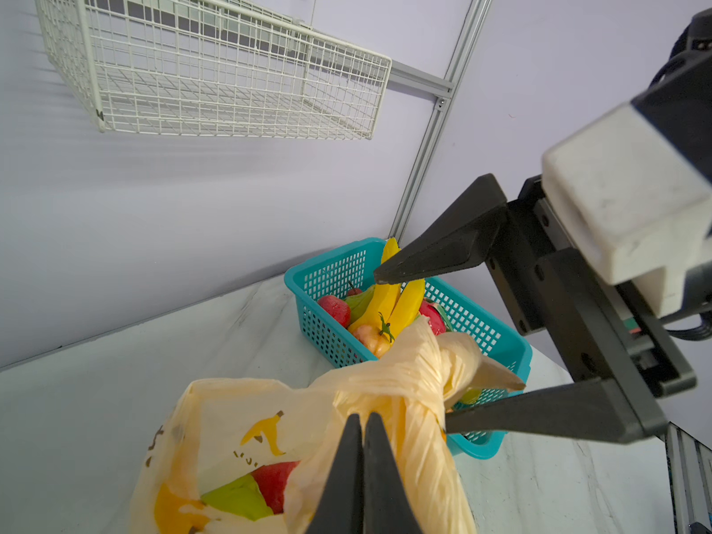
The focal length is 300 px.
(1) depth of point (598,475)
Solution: Around 0.458 m
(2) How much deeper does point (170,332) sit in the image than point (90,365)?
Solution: Around 0.064 m
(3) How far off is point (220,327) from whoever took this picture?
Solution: Around 0.482 m
